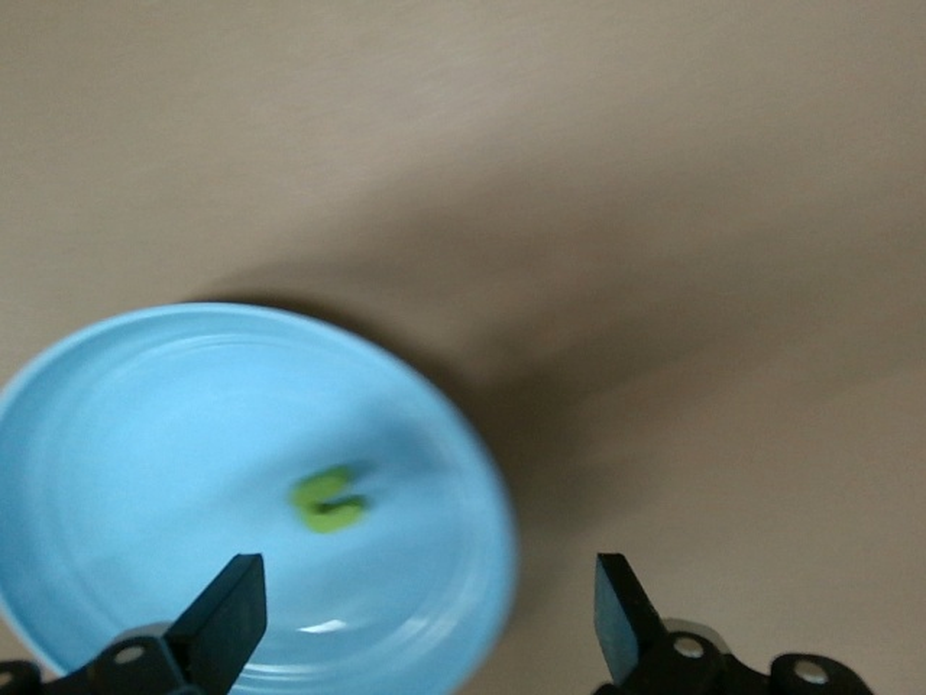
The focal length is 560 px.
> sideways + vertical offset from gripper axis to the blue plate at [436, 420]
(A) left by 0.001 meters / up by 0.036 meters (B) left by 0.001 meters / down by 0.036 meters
A
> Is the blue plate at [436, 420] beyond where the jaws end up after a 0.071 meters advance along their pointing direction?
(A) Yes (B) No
B
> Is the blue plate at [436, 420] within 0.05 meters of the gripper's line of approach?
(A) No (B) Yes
B
